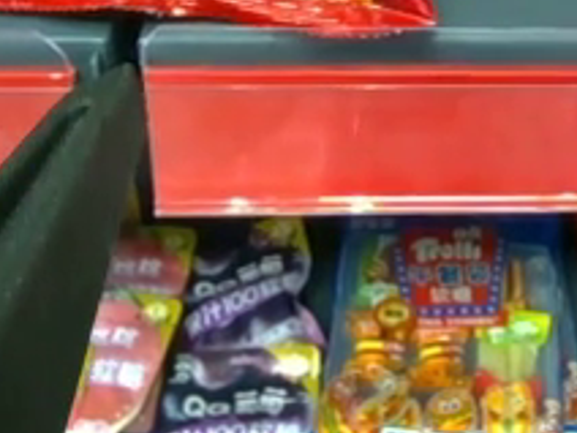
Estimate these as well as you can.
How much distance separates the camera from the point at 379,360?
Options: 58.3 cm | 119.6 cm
58.3 cm
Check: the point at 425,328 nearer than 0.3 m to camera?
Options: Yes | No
No
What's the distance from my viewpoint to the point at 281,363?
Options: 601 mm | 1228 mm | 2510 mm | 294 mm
601 mm
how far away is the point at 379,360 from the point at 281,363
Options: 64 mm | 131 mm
64 mm
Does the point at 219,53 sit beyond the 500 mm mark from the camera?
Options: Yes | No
No
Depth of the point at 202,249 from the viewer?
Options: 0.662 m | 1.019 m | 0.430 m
0.662 m
